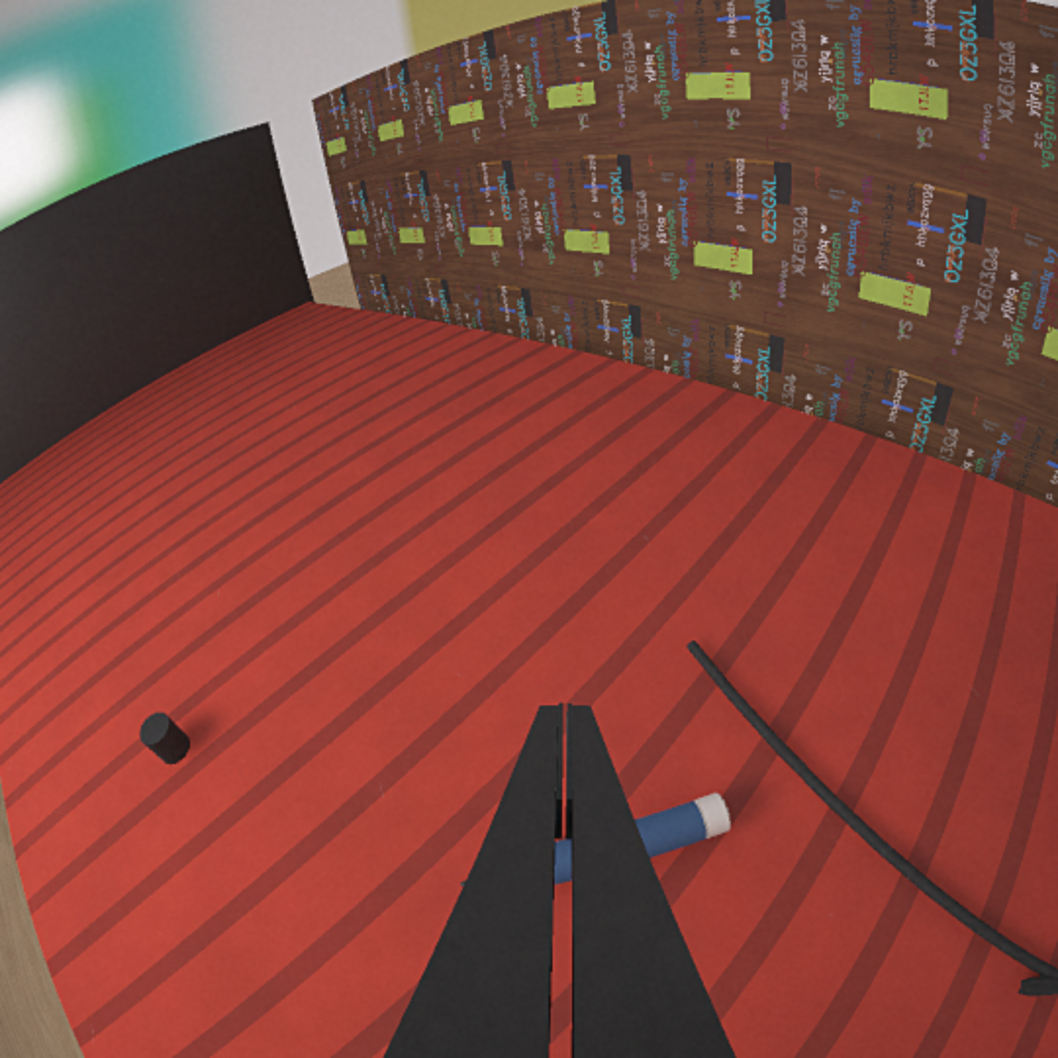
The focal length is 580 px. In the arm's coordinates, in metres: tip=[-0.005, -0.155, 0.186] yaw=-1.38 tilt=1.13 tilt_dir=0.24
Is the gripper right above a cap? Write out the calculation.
Cap: at (165, 737)
Going straight down, the gripper lands at: (593, 852)
Gap right in the image ≈ -0.235 m
Gap up in the image ≈ 0.044 m
Image right, in the arm's axes = (cos(yaw), sin(yaw)) = (cos(-1.38), sin(-1.38)) = (0.190, -0.982)
Image up, in the arm's axes = (-sin(yaw), cos(yaw)) = (0.982, 0.190)
Move = gap right * image right + gap up * image up = -0.235 * (0.190, -0.982) + 0.044 * (0.982, 0.190) = (-0.001, 0.239) m
Goal = tip + move = (-0.005, -0.155) + (-0.001, 0.239) = (-0.006, 0.084) m
Distance to move = sqrt((-0.001)^2 + 0.239^2) = 0.239 m
Lined up (within 0.02 m)? 0.239 >= 0.02, so no
